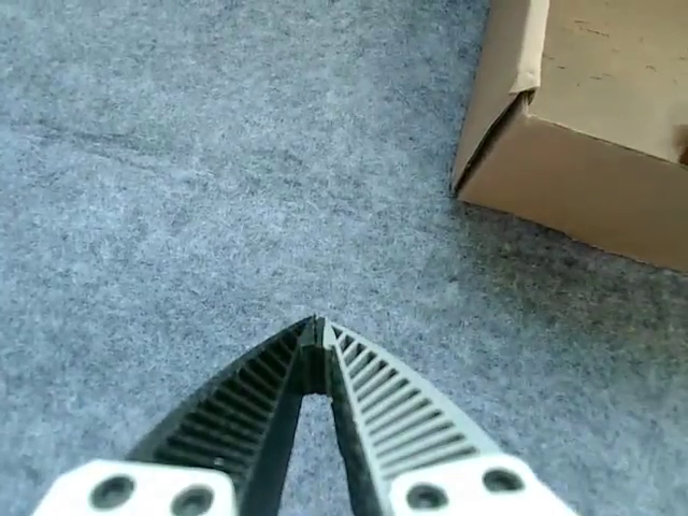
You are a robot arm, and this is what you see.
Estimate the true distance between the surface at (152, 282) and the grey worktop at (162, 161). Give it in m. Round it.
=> 0.05m
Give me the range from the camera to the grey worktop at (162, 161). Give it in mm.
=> 177mm
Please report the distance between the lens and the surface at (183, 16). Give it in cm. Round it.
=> 20cm
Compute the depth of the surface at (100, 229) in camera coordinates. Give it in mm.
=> 167mm
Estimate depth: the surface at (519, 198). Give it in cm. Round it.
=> 17cm
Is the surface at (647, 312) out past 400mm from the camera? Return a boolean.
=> false
